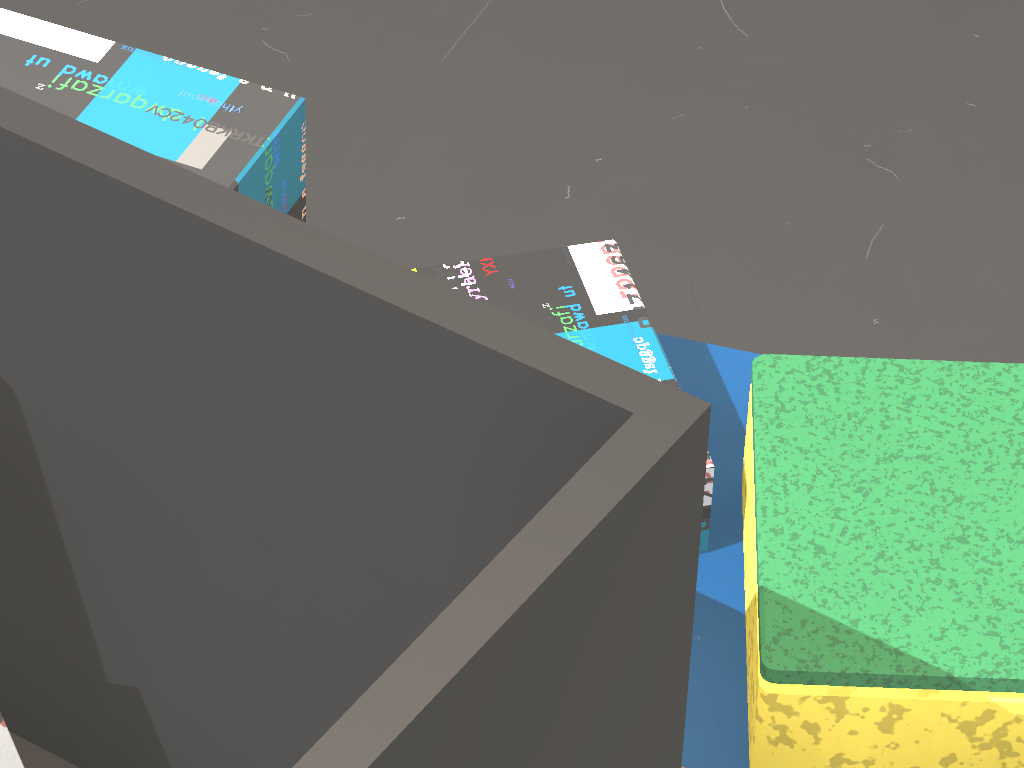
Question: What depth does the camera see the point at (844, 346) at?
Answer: 7.0 ft.

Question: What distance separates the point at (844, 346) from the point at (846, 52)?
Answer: 0.8 ft.

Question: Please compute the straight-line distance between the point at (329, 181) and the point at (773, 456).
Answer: 4.4 ft.

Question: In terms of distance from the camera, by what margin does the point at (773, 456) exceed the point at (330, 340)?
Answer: 0.5 ft.

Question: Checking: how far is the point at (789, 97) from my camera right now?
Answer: 7.6 ft.

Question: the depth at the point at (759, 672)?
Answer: 2.9 ft.

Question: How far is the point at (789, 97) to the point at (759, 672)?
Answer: 4.8 ft.

